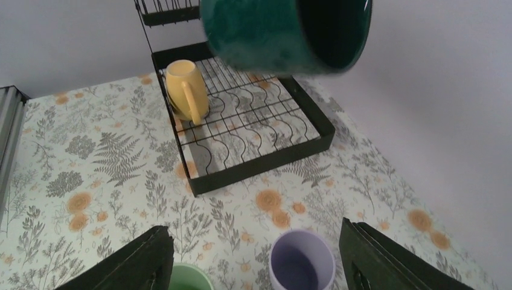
Prompt: The lavender tumbler stays put while the dark teal mug near column 272, row 36 is moved to it. Is that move closer to the camera or farther from the camera?
Response: farther

Prompt: does moving the dark teal mug near column 272, row 36 to the yellow mug near column 183, row 78 mean bringing it closer to the camera or farther from the camera?
Response: farther

Prompt: In this photo, which way must the lavender tumbler travel vertically to reach the dark teal mug near column 272, row 36: up or down?
Response: up

